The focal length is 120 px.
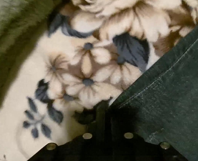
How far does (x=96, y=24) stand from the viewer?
0.499 feet

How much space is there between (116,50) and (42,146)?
192 millimetres

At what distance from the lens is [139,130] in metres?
0.139

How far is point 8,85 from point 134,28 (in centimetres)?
22.7

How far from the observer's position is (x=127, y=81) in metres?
0.141

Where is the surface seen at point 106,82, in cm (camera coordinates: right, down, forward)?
(1.0, 0.2, 14.5)

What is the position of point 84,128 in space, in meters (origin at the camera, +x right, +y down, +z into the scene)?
(-0.020, 0.065, 0.147)

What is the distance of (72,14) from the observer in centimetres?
15.1

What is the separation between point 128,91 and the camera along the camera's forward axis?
140 millimetres

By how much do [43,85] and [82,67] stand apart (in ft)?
0.216

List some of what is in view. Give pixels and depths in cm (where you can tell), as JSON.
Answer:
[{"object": "dark pants", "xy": [191, 86]}, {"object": "grey fuzzy cloth", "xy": [6, 38]}, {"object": "floral blanket", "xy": [95, 67], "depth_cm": 14.7}]

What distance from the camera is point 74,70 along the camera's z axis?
0.151m

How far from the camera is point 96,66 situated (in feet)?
0.482

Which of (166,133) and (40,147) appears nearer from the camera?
(166,133)

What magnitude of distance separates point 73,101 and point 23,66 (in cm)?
10.2

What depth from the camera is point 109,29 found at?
149 mm

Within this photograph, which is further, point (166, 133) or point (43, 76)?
point (43, 76)
